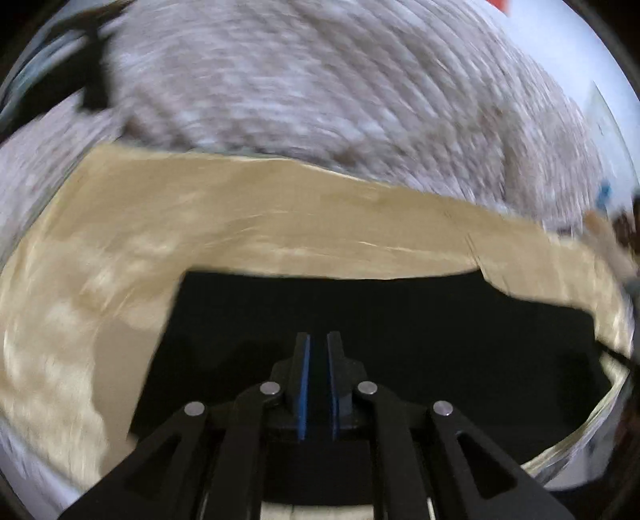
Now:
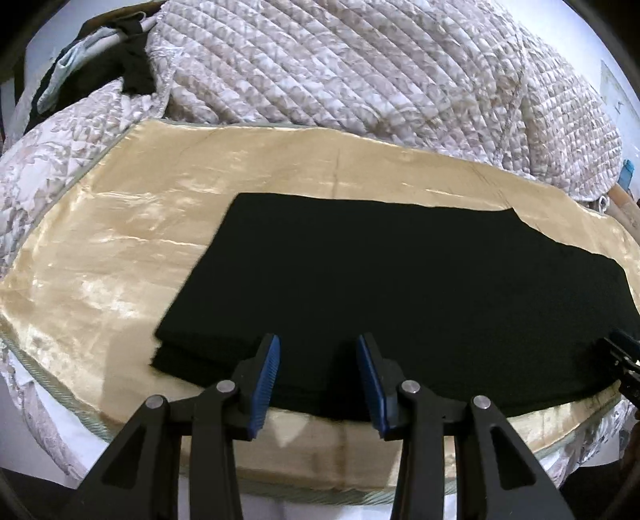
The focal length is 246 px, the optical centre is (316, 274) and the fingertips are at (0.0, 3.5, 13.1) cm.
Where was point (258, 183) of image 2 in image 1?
[211, 239]
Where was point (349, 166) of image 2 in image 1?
[308, 213]
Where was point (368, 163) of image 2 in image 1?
[329, 208]
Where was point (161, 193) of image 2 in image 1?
[112, 252]
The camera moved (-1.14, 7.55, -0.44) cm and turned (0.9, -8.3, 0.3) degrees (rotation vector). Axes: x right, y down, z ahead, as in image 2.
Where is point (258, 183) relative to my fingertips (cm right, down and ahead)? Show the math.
Match in image 1: (211, 239)
Lens distortion: too large to triangulate
Estimated depth ~ 25.5 cm
Right of the camera ~ -6.5 cm
Down from the camera ~ -10.2 cm
From the fingertips = (right, down, depth) - fingertips = (-6.5, -10.2, 25.5) - (0.0, 3.5, 13.1) = (-6.5, -13.7, 12.4) cm
Between the fingers? no
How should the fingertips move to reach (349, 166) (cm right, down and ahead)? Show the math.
Match in image 1: (308, 213)
Lens distortion: too large to triangulate
Estimated depth ~ 28.8 cm
Right of the camera ~ 4.2 cm
Down from the camera ~ -13.7 cm
From the fingertips = (right, down, depth) - fingertips = (4.2, -13.7, 28.8) - (0.0, 3.5, 13.1) = (4.2, -17.2, 15.7) cm
Between the fingers? no
